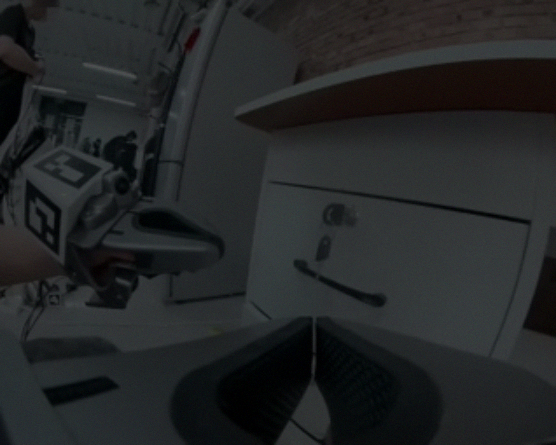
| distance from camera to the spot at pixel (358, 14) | 34.5 inches |
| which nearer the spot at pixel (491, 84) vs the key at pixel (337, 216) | The spot at pixel (491, 84) |
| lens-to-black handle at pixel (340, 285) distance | 7.9 inches |
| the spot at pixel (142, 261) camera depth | 7.0 inches |
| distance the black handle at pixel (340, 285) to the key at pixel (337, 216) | 2.6 inches |
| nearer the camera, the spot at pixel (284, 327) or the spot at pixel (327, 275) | The spot at pixel (284, 327) |
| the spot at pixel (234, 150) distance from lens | 43.1 inches |
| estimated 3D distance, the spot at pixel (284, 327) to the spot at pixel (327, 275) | 5.3 inches |
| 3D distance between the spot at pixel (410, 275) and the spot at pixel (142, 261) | 8.7 inches |
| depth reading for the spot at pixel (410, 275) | 6.1 inches |
